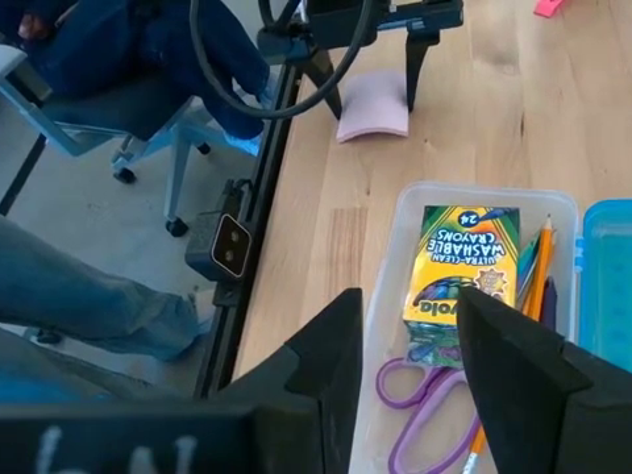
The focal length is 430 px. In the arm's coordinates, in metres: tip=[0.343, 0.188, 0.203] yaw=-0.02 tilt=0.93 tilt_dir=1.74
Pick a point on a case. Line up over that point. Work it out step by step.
Case: at (389, 265)
Where the gripper would land: (463, 423)
Error right in the image ≈ -0.045 m
Error up in the image ≈ 0.116 m
Image right, in the arm's axes = (cos(yaw), sin(yaw)) = (cos(-0.02), sin(-0.02)) = (1.000, -0.020)
Image up, in the arm's axes = (-sin(yaw), cos(yaw)) = (0.020, 1.000)
Move = error right · image right + error up · image up = -0.045 · (1.000, -0.020) + 0.116 · (0.020, 1.000) = (-0.043, 0.117) m
Goal = tip + move = (0.343, 0.188) + (-0.043, 0.117) = (0.300, 0.305) m
Length of the move = √((-0.043)² + 0.117²) = 0.125 m
Lined up before the move (within 0.02 m)? 0.125 ≥ 0.02, so no
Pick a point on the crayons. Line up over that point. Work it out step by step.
Crayons: at (461, 257)
Where the gripper would land: (463, 423)
Error right in the image ≈ 0.012 m
Error up in the image ≈ 0.101 m
Image right, in the arm's axes = (cos(yaw), sin(yaw)) = (cos(-0.02), sin(-0.02)) = (1.000, -0.020)
Image up, in the arm's axes = (-sin(yaw), cos(yaw)) = (0.020, 1.000)
Move = error right · image right + error up · image up = 0.012 · (1.000, -0.020) + 0.101 · (0.020, 1.000) = (0.014, 0.101) m
Goal = tip + move = (0.343, 0.188) + (0.014, 0.101) = (0.357, 0.289) m
Length of the move = √(0.014² + 0.101²) = 0.102 m
Lined up before the move (within 0.02 m)? 0.102 ≥ 0.02, so no
